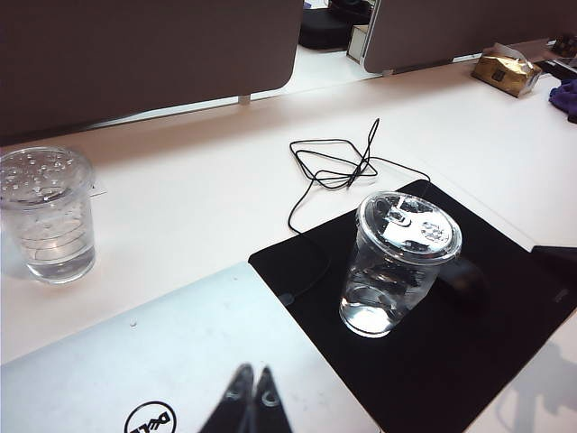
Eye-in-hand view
Operator: How much distance separates the camera from pixel column 345, row 122?
1: 114.4cm 2: 80.6cm
Robot: 2: 80.6cm
Operator: How much distance separates the camera from pixel column 487, row 81?
1: 230.8cm 2: 106.6cm 3: 49.3cm 4: 22.8cm
Robot: 2: 106.6cm
Operator: How much distance separates the camera from pixel column 167, row 221?
1: 25.6cm 2: 53.4cm
Robot: 2: 53.4cm
Operator: How much distance separates the camera from pixel column 504, row 61?
1: 102.9cm 2: 70.6cm 3: 218.7cm 4: 150.0cm
Robot: 1: 102.9cm
Operator: How much distance separates the camera from pixel column 5, row 267?
1: 44.6cm 2: 80.6cm 3: 24.7cm
Robot: 1: 44.6cm
Operator: How much distance separates the camera from pixel column 447, row 344?
1: 30.9cm 2: 45.8cm
Robot: 2: 45.8cm
Operator: Depth to pixel column 437, row 313, please.
1: 75.1cm 2: 48.7cm 3: 31.7cm
Robot: 2: 48.7cm
